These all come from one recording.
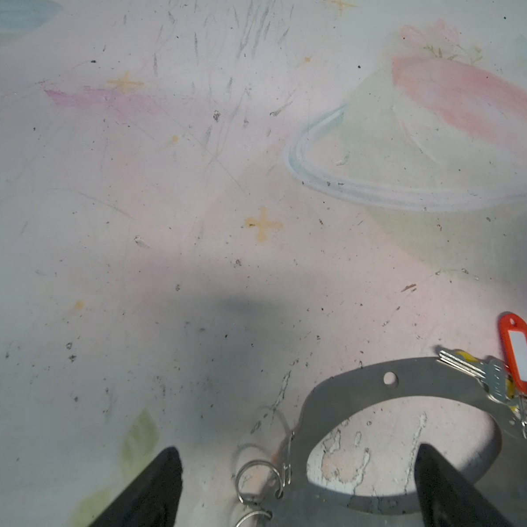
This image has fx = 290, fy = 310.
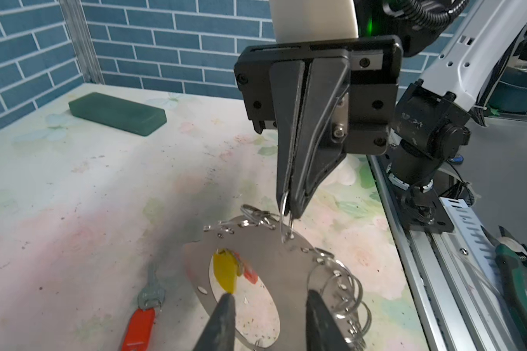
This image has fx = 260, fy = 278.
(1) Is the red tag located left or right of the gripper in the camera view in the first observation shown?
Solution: right
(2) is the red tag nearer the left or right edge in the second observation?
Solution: left
